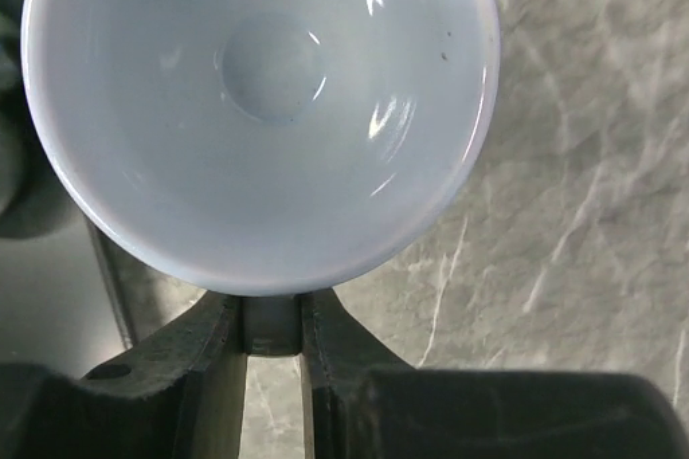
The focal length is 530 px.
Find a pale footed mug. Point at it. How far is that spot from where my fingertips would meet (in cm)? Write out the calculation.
Where the fingertips would meet: at (274, 276), depth ≈ 14.9 cm
Pale footed mug: at (257, 93), depth ≈ 14.1 cm
Forward = object depth − fingertip depth = 14.1 − 14.9 = -0.8 cm
Right of the fingertips ≈ -0.4 cm
Down from the fingertips ≈ -5.0 cm
Straight-line distance = √(forward² + right² + down²) = √((-0.8)² + (-0.4)² + (-5.0)²) = 5.1 cm
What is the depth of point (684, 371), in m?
0.265
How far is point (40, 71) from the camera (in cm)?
10.2
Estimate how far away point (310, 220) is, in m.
0.116
